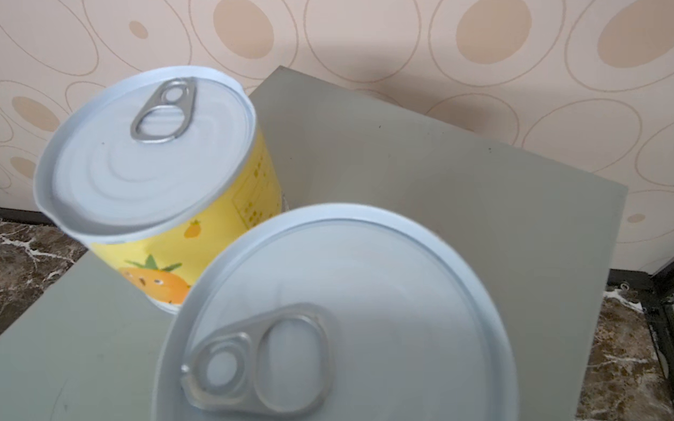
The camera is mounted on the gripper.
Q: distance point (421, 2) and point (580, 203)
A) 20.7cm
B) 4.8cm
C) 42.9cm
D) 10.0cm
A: A
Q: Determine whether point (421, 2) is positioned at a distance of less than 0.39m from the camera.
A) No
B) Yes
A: B
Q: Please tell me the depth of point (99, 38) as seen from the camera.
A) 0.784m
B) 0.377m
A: B
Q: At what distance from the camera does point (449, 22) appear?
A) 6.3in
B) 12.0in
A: B
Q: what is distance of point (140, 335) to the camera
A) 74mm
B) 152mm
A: B
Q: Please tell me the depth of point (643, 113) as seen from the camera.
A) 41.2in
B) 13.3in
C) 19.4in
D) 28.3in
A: B
